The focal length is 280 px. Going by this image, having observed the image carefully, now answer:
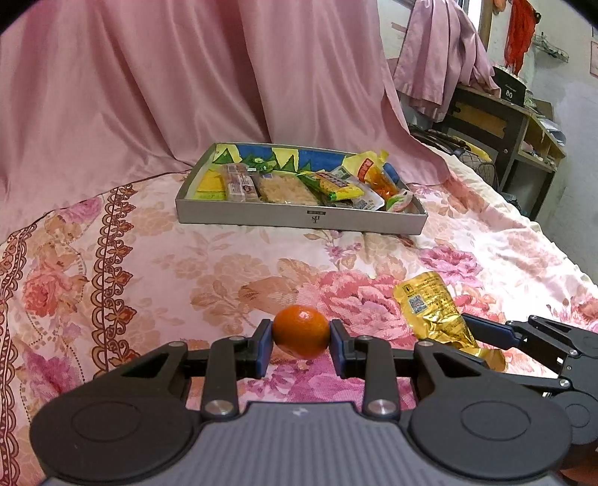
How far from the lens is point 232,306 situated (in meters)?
0.257

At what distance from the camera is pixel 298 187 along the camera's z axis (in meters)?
0.404

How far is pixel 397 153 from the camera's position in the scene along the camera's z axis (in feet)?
1.864

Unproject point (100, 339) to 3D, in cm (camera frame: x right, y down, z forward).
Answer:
(-18.0, 7.2, 19.4)

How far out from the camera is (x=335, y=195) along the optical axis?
1.210 feet

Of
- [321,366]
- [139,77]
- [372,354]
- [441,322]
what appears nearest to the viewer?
[372,354]

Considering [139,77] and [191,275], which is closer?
[191,275]

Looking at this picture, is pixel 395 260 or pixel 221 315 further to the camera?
pixel 395 260

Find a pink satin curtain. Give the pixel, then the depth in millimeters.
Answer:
(187, 86), 428 millimeters

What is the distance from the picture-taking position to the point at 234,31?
1.291ft

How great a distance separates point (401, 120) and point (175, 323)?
60.7cm

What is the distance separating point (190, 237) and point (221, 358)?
0.889 ft

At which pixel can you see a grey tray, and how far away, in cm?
(262, 217), 34.8 cm

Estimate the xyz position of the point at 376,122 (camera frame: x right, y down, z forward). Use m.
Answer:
(0.179, -0.323, 0.580)

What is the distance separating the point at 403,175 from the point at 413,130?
0.997ft

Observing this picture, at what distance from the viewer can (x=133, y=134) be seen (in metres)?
0.445

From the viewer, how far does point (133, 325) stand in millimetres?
217

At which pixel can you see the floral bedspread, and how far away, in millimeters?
[187,269], 281 millimeters

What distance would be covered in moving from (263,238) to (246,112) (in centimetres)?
33.6

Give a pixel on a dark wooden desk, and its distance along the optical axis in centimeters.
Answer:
[497, 123], 65.7 centimeters

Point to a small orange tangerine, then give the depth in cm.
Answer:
(301,330), 13.1 cm

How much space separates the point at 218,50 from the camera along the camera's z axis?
413 mm
